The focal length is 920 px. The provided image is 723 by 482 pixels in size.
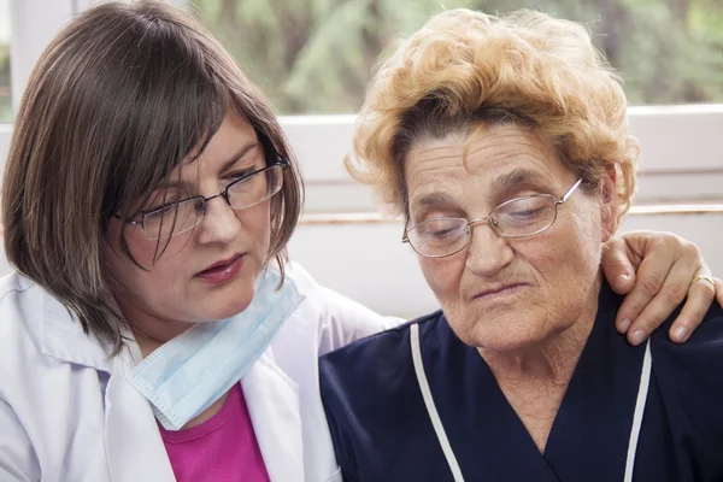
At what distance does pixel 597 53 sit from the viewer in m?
1.76

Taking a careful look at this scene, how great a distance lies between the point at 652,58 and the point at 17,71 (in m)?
1.77

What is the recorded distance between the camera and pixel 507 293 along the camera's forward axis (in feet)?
5.16

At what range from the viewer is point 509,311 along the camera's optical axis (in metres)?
1.57

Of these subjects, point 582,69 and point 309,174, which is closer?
point 582,69

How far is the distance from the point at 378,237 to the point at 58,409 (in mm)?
1071

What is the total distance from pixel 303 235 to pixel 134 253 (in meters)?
0.89

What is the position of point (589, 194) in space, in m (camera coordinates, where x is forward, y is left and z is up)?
(1.63, -0.41, 0.08)

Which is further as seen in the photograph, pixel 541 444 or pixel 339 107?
pixel 339 107

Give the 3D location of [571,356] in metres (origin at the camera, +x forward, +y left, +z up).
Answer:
(1.70, -0.39, -0.21)

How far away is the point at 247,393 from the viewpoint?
1725 mm

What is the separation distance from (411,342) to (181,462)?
501 millimetres

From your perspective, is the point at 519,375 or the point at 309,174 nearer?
the point at 519,375

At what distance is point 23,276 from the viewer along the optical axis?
160 centimetres

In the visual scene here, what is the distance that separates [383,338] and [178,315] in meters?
0.45

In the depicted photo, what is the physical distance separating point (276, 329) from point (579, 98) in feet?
2.33

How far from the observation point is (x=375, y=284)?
2.37m

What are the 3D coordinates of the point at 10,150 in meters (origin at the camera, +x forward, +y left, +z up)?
(1.53, 0.59, 0.15)

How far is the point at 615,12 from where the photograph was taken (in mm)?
2564

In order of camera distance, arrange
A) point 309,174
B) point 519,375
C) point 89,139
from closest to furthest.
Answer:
point 89,139 < point 519,375 < point 309,174

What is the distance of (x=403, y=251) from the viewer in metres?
2.36

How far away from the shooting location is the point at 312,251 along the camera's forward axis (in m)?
2.37

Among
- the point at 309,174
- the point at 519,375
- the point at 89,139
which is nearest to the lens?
the point at 89,139
